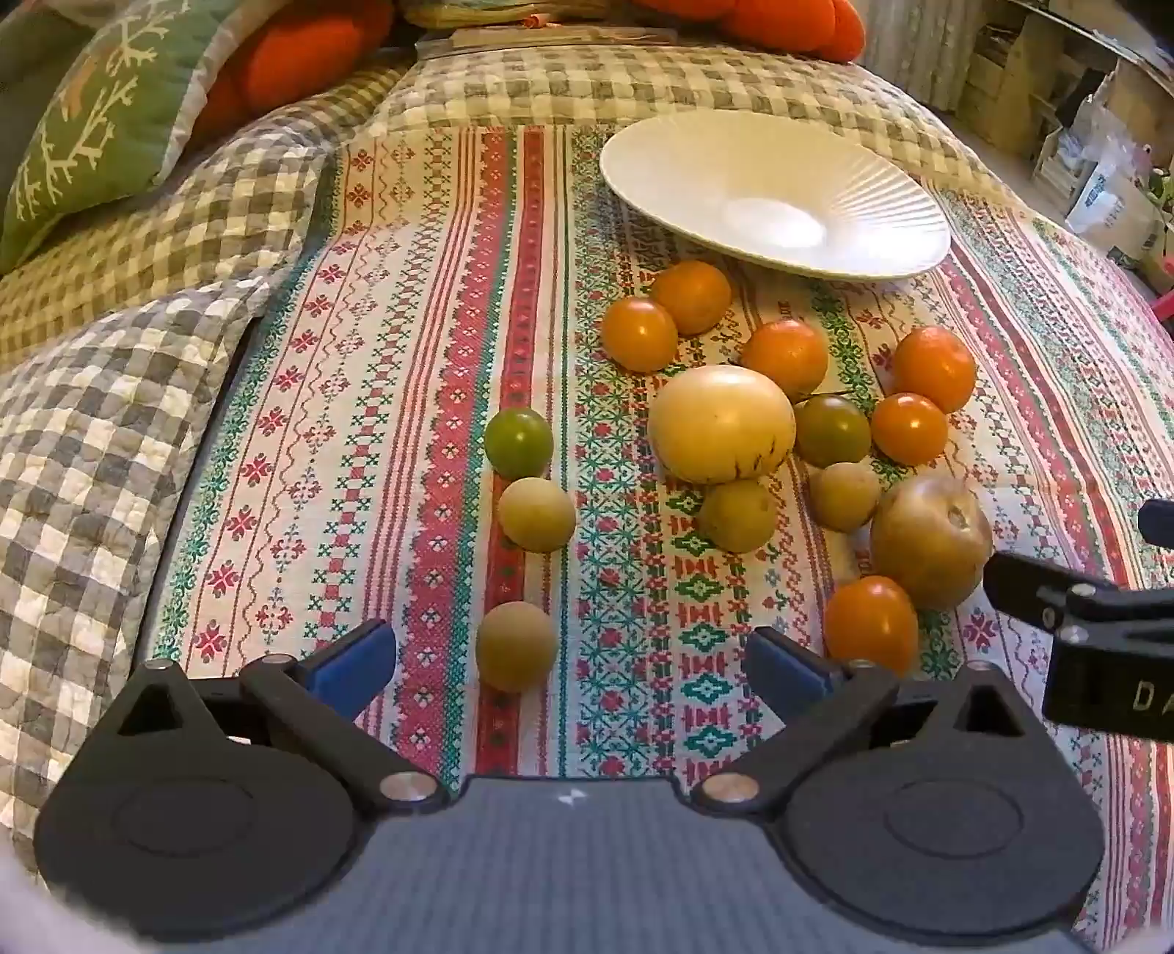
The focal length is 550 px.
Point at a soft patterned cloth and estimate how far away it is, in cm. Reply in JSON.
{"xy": [470, 266], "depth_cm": 29.6}
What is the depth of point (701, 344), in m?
0.253
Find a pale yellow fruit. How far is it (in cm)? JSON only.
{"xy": [536, 511], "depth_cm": 19.1}
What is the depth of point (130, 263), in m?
0.280
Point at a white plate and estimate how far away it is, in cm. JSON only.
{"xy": [772, 190], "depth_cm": 30.9}
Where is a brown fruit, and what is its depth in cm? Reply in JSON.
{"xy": [931, 541], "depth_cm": 15.5}
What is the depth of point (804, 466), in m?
0.214
